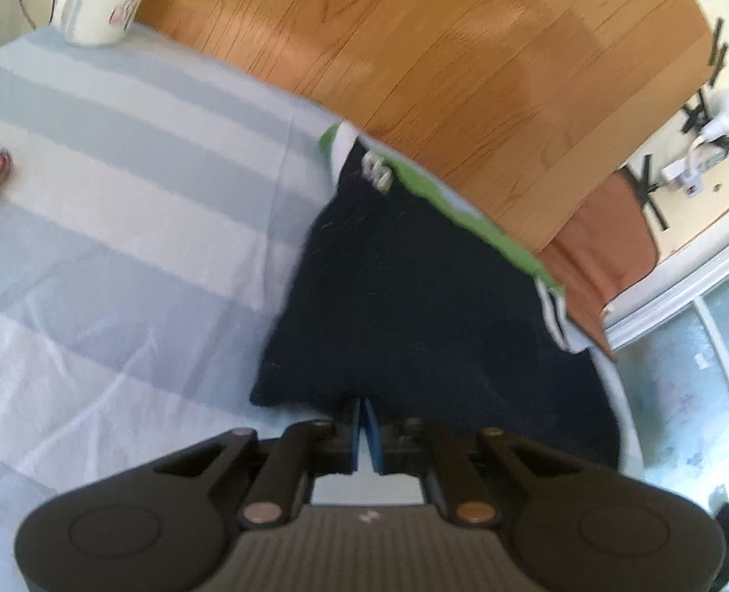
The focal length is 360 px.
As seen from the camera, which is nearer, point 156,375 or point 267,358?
point 156,375

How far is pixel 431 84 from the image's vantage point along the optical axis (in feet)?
1.32

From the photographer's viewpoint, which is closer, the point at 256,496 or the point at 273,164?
the point at 256,496

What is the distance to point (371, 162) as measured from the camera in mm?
314

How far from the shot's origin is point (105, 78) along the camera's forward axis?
206 millimetres

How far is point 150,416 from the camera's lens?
0.405ft

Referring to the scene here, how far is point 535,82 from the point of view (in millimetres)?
389

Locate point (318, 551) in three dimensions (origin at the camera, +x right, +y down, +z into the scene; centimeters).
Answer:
(-0.7, 4.1, 4.8)

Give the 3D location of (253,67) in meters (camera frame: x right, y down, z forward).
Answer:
(-0.132, -0.279, 0.362)

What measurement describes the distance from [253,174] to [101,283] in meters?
0.14

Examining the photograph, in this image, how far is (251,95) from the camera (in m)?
0.33

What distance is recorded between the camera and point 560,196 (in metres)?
0.53

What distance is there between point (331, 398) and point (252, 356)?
0.147ft

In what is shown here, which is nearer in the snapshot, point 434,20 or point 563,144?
point 434,20

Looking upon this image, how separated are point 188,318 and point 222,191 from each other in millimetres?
100

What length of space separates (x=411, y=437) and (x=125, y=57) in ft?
1.29

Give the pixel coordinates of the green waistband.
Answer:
[452,210]

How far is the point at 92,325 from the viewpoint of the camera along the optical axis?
4.93 inches

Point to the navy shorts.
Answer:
(409, 297)
